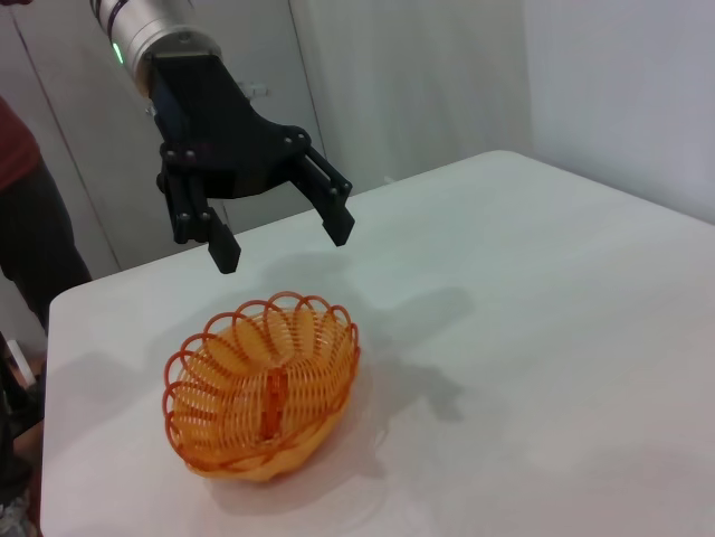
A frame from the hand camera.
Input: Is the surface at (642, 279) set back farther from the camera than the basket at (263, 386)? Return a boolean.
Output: True
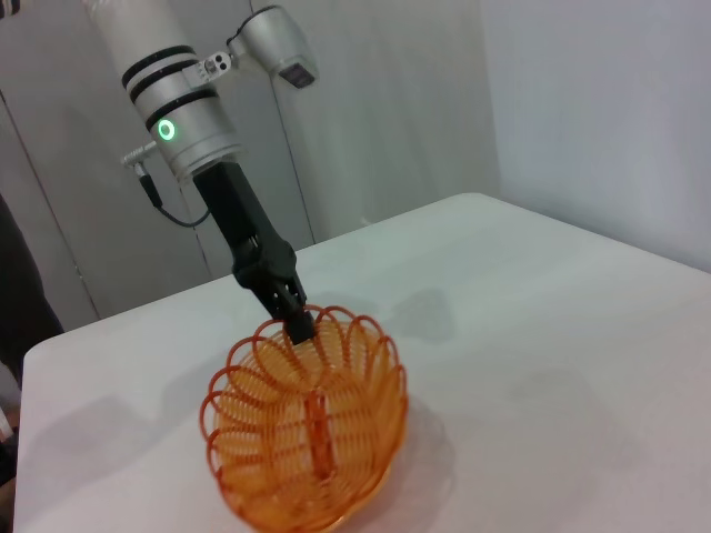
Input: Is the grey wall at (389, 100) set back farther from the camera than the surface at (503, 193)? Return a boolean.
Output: True
